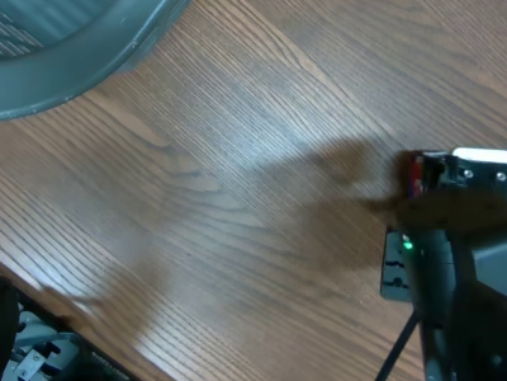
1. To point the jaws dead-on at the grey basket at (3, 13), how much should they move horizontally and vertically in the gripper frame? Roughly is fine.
left by 21 centimetres / up by 2 centimetres
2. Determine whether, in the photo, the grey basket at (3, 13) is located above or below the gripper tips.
above
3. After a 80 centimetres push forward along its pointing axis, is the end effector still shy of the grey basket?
no
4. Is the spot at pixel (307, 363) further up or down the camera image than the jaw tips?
down
